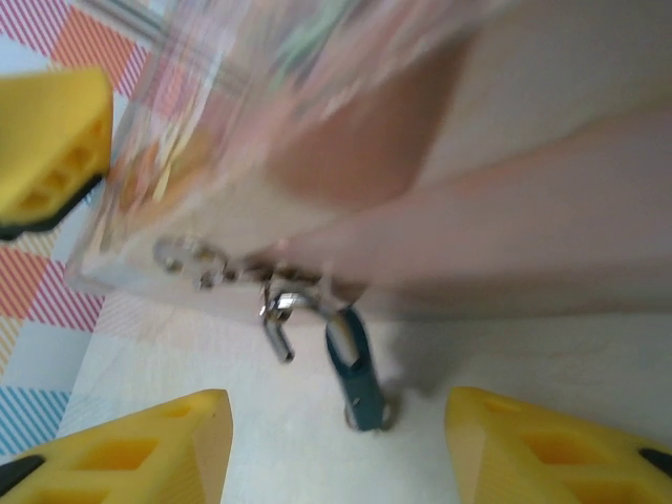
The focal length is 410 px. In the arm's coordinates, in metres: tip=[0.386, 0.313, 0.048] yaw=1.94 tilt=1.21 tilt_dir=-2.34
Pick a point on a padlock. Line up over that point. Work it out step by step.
Padlock: pixel (354, 370)
Going straight down, the gripper lands at: (439, 426)
Error right in the picture ~ -0.003 m
Error up in the picture ~ 0.012 m
Picture right, in the arm's axes = (cos(yaw), sin(yaw)) = (cos(1.94), sin(1.94)) = (-0.361, 0.933)
Picture up, in the arm's axes = (-sin(yaw), cos(yaw)) = (-0.933, -0.361)
Move = error right * picture right + error up * picture up = -0.003 * (-0.361, 0.933) + 0.012 * (-0.933, -0.361) = (-0.010, -0.007) m
New position = tip + move = (0.386, 0.313) + (-0.010, -0.007) = (0.376, 0.306) m
Length of the move = sqrt((-0.010)**2 + (-0.007)**2) = 0.012 m
Lined up already (within 0.02 m)? 0.012 < 0.02, so yes
